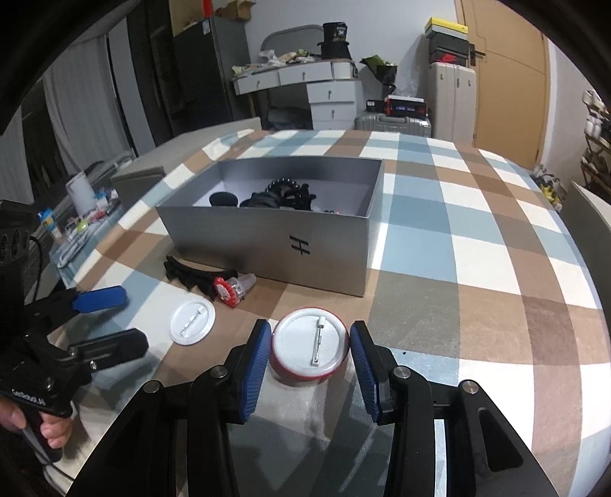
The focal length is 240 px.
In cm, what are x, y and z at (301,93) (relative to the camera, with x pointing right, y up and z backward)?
(-8.7, 151.7, -166.9)

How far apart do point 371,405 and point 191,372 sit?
0.120 meters

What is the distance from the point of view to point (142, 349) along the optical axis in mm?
105

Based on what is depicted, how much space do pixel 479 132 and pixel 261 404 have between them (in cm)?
232.2

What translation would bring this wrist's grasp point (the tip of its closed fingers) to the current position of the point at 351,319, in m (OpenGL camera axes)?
(0.025, 0.002, -0.020)

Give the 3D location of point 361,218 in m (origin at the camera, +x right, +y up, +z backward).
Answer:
(0.025, 0.024, -0.118)

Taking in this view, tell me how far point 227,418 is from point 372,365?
0.056m

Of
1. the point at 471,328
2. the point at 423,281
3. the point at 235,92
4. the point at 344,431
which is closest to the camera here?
the point at 344,431

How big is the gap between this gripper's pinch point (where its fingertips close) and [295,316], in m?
0.013

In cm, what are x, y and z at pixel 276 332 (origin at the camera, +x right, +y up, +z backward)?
(-1.9, -3.7, -12.6)

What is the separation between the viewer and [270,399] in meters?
0.117

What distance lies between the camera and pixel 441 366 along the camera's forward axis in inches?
4.55

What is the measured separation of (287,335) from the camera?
0.125m

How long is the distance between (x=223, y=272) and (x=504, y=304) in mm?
225

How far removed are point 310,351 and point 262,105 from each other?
231.3cm

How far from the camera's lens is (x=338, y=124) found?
58.23 inches

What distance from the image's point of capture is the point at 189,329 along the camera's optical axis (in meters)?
0.152

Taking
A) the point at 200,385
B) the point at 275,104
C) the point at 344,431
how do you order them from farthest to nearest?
the point at 275,104 → the point at 344,431 → the point at 200,385

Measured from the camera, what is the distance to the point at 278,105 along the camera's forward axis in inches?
71.59

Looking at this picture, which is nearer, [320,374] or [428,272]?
[320,374]

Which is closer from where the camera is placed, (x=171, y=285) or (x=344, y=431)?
(x=344, y=431)

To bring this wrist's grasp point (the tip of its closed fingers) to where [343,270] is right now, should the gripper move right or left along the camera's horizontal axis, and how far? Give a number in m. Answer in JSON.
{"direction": "right", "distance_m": 0.019}

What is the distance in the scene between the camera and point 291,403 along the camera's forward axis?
114 millimetres

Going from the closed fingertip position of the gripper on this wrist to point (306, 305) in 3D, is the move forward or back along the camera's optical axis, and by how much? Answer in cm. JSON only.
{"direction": "forward", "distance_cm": 3.2}

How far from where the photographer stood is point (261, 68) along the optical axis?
128.7 cm

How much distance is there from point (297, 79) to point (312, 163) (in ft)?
5.318

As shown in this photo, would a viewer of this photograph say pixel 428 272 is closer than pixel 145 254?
Yes
